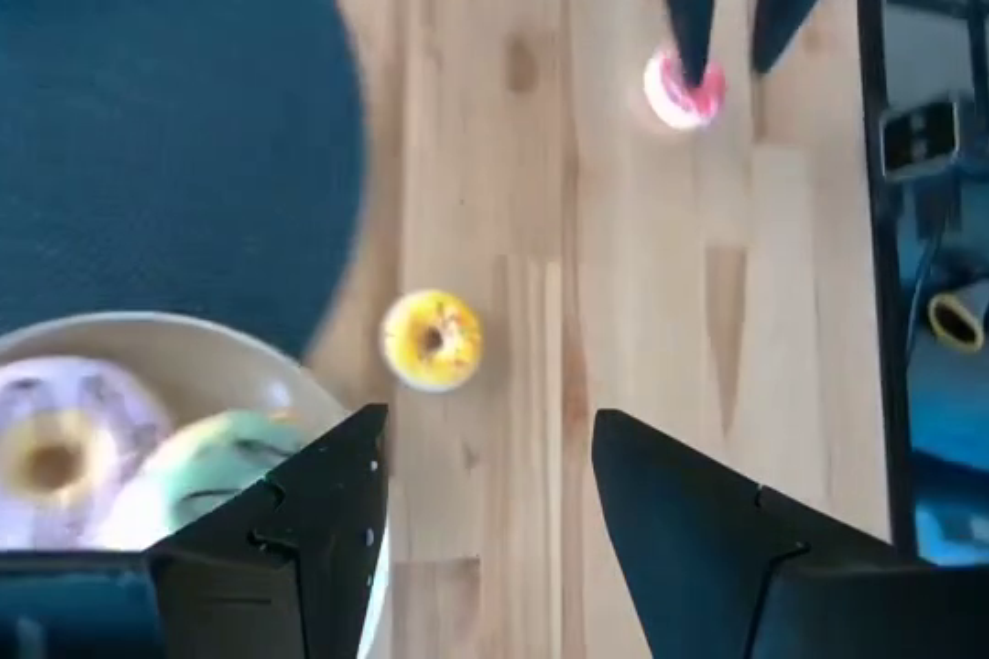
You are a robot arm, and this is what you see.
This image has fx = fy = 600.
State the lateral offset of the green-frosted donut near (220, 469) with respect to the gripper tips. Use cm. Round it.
left: 10 centimetres
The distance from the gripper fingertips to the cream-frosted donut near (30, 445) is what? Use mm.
199 millimetres
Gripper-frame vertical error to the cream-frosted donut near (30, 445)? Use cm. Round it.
down: 6 centimetres
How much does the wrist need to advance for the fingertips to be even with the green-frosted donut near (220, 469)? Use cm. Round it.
9 centimetres
